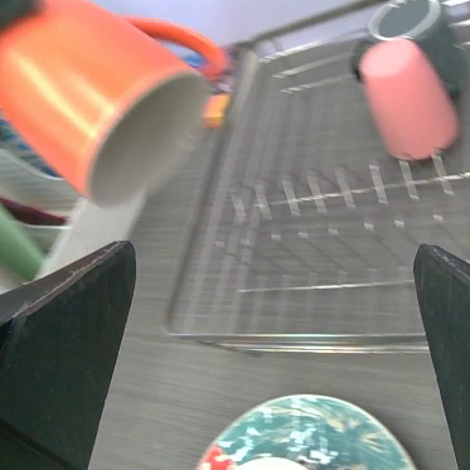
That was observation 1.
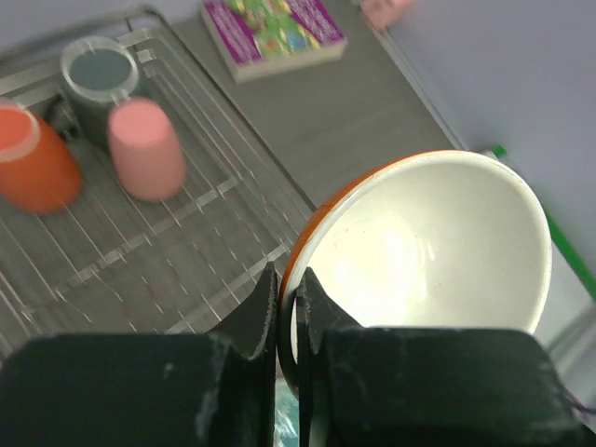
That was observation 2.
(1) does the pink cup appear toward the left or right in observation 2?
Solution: Left
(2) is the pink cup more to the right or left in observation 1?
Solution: Right
